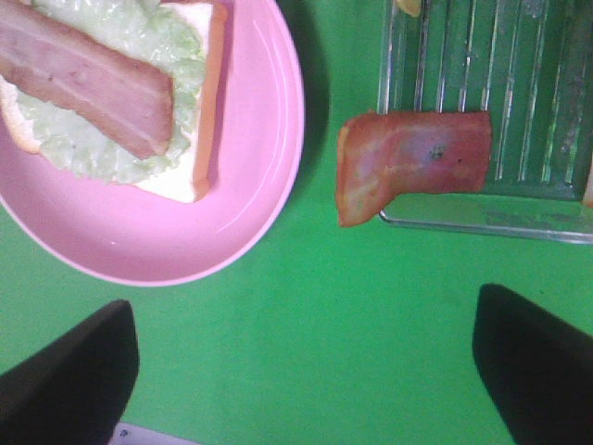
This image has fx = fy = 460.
Input: From the camera, how far is the spot at pixel (x=528, y=383)?
Output: approximately 9.6 centimeters
Input: From the camera, how far is the spot at pixel (x=506, y=28)?
Output: approximately 23.1 centimeters
Input: From the camera, how far is the spot at pixel (x=420, y=334)?
Output: approximately 28.1 centimeters
Input: From the camera, how far is the spot at pixel (x=347, y=95)?
Output: approximately 25.6 centimeters
